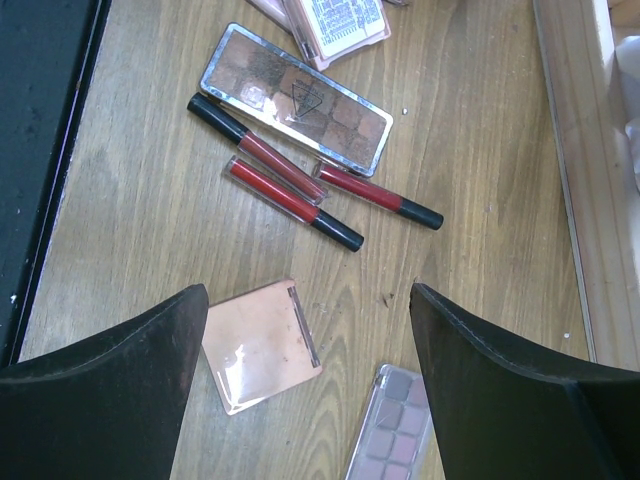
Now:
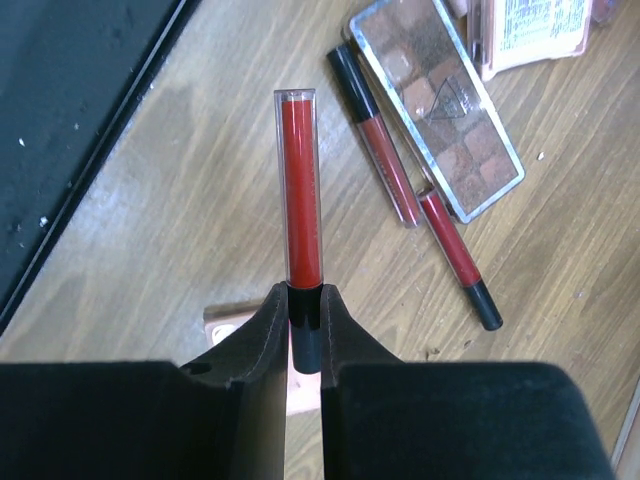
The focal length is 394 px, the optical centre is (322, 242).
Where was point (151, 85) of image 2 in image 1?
[71, 159]
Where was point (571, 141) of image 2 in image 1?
[423, 92]
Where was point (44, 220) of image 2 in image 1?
[14, 297]
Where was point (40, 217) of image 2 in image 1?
[10, 296]
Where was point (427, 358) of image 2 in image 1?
[386, 304]
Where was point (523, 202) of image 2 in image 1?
[407, 150]
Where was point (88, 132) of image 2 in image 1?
[30, 212]
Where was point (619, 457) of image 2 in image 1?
[590, 333]
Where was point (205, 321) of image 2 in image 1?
hidden
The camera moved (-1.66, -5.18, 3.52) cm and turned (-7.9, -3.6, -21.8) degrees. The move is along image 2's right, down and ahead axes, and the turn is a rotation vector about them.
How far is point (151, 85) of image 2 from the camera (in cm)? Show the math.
In image 1: (71, 159)
Lens distortion: small
Corrected for the turn = (71, 159) rotated by (7.9, 3.6, 21.8) degrees = (151, 19)
Disparity in y = 19 - 85 = -66 px
Pixels from centre = 19 - 242 = -223 px
Depth = (focal length × move down - pixels from centre × move ahead) / disparity = (394 × (-5.18) - (-223) × 3.52) / (-66) = (-2040.92 - (-784.96)) / (-66) = -1255.96 / (-66) = 19.0 cm
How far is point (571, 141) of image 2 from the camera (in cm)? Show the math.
In image 1: (423, 92)
Lens distortion: small
Corrected for the turn = (423, 92) rotated by (7.9, 3.6, 21.8) degrees = (520, 82)
Disparity in y = 82 - 141 = -59 px
Pixels from centre = 82 - 242 = -160 px
Depth = (focal length × move down - pixels from centre × move ahead) / disparity = (394 × (-5.18) - (-160) × 3.52) / (-59) = (-2040.92 - (-563.2)) / (-59) = -1477.72 / (-59) = 25.0 cm
